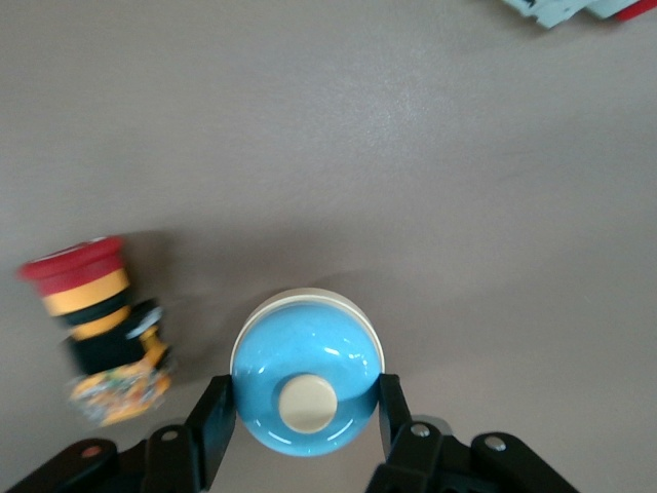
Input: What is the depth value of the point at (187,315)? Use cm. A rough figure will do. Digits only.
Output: 19
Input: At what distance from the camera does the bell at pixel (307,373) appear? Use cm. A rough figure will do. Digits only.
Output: 14
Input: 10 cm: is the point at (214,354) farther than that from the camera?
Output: yes
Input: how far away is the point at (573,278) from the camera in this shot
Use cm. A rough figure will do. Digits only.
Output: 21
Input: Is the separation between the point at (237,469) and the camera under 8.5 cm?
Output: no
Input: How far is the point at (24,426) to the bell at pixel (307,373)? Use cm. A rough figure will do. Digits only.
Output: 16
